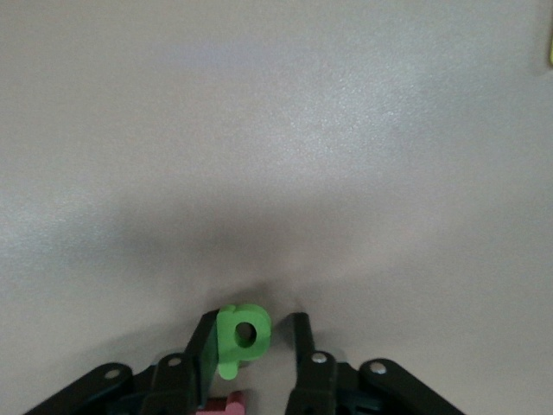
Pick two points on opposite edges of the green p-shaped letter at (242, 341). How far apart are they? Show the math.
True size ≈ 2.2 cm
Edges: (218, 341), (269, 341)
Size in the image = 269 − 218 = 51 px
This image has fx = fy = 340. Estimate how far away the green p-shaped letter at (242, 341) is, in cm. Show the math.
Distance = focal length × true size ÷ size in the image = 340 × 2.2 ÷ 51 = 14.7 cm
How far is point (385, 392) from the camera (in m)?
0.097
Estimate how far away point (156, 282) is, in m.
0.153
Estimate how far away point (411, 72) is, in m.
0.145
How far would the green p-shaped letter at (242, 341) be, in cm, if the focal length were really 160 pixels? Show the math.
Distance = focal length × true size ÷ size in the image = 160 × 2.2 ÷ 51 = 6.9 cm
